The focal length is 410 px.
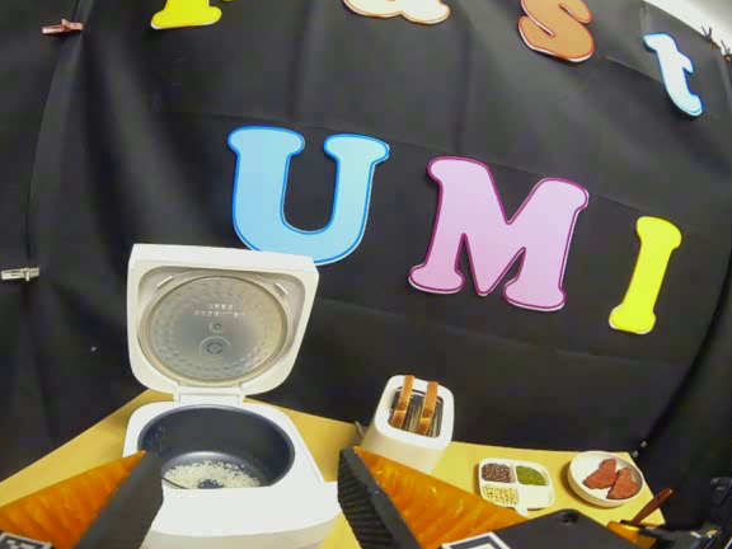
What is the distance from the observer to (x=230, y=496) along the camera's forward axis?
0.328 m

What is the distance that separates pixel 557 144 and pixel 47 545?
929 mm

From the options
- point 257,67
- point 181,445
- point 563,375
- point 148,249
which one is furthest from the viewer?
point 563,375

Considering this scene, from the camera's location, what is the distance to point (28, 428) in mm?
742

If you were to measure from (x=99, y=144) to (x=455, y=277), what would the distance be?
874 mm

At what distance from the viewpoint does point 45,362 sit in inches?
31.28

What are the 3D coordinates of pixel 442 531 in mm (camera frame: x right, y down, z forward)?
(27, 76, 87)

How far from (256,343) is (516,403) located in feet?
2.065

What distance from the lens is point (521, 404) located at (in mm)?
842

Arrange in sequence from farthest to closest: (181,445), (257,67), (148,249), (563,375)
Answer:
(563,375) → (257,67) → (181,445) → (148,249)

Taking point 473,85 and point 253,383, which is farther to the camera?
point 473,85

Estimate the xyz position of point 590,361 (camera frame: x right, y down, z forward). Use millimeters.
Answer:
(534, 216, 819)

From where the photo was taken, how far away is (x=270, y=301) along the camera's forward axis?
0.510 meters

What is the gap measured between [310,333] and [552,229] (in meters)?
0.568

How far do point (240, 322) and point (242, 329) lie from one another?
1.4 cm

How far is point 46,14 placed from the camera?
579mm

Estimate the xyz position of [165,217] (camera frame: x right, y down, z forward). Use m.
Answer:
(-0.433, -0.144, 0.803)

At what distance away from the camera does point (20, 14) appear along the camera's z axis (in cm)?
50.6

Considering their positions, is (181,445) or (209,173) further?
(209,173)

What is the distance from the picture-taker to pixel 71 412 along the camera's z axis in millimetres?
840

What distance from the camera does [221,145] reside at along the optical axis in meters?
0.776

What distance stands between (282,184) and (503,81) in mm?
539

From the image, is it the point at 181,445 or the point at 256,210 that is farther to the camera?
the point at 256,210
